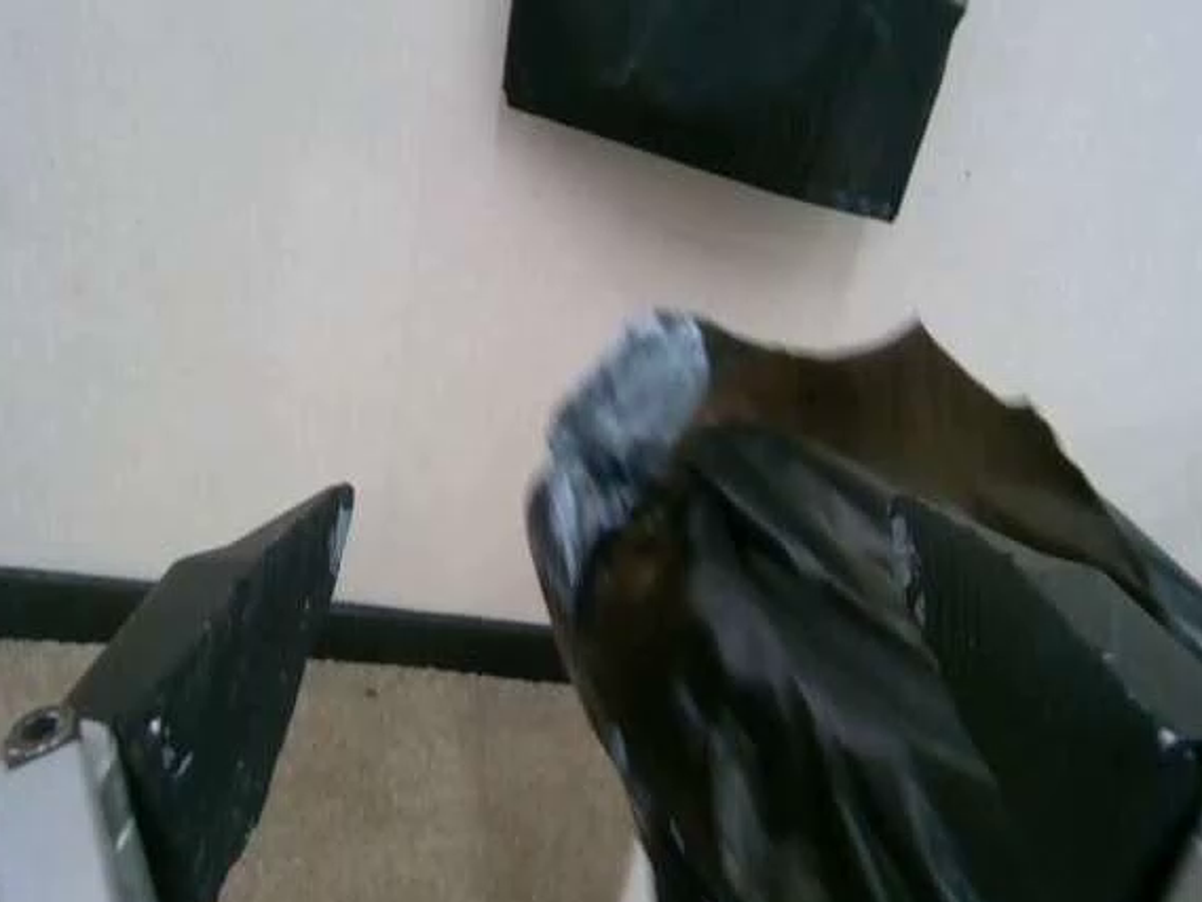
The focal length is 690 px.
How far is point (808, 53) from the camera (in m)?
0.458
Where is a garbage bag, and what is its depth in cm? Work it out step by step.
Position in the image: (789, 96)
Opposite edges: (527, 109), (928, 109)
Size in the image = 928 - 527 = 401 px
Actual size ≈ 29.2 cm
Distance = focal length × actual size / size in the image = 690 × 29.2 / 401 = 50.2 cm
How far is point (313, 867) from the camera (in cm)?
52.3
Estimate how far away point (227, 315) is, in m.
0.517
